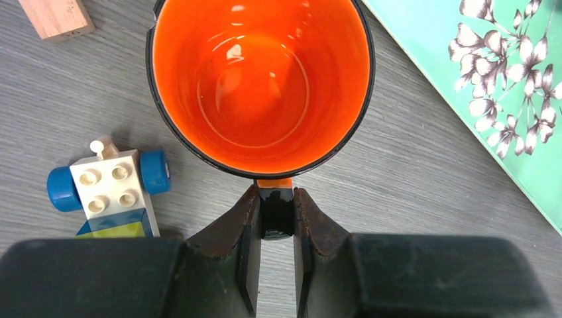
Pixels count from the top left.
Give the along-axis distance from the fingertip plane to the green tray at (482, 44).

around 14.4 cm

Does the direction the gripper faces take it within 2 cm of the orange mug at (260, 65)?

nope

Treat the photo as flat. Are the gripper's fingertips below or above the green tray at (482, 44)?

below

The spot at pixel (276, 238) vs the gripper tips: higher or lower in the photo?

lower

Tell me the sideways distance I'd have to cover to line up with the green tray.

right by 17.1 cm

